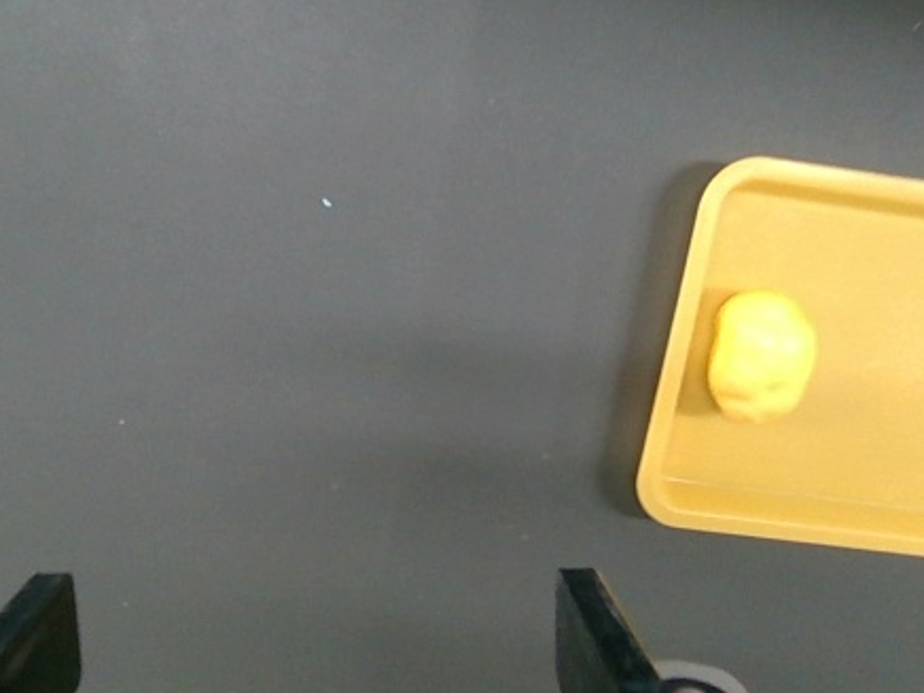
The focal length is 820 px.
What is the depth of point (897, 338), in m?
0.586
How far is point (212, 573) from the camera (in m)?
0.619
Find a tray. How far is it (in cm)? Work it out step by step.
Position in the image: (908, 452)
Endpoints: (837, 543), (879, 177)
Apparent size = sqrt((879 - 837)**2 + (543 - 177)**2) = 368 px
True size ~ 26.4 cm
Depth = focal length * true size / apparent size = 820 * 26.4 / 368 = 58.8 cm
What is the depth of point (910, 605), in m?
0.641
